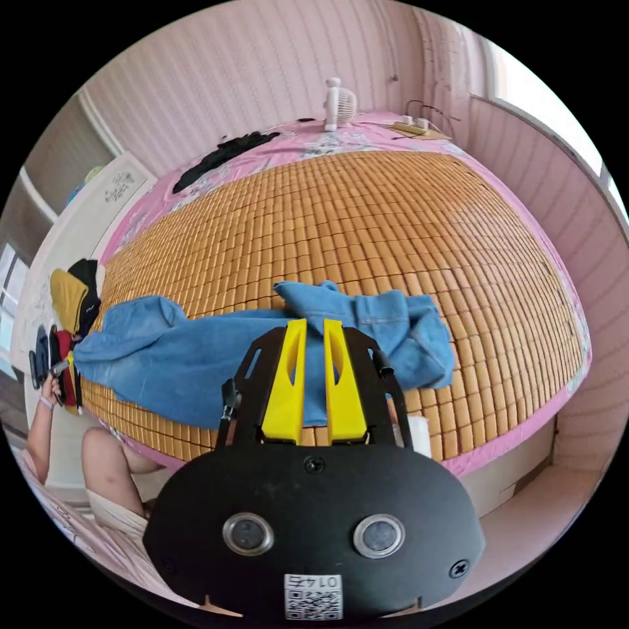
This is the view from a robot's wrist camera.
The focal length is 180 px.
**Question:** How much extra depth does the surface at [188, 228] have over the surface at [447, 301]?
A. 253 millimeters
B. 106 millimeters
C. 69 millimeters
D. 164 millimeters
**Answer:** A

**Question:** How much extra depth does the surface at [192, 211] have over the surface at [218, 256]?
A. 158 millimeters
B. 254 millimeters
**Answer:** A

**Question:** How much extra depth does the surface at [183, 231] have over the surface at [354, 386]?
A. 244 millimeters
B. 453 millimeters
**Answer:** B

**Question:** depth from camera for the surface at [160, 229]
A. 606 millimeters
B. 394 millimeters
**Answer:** A

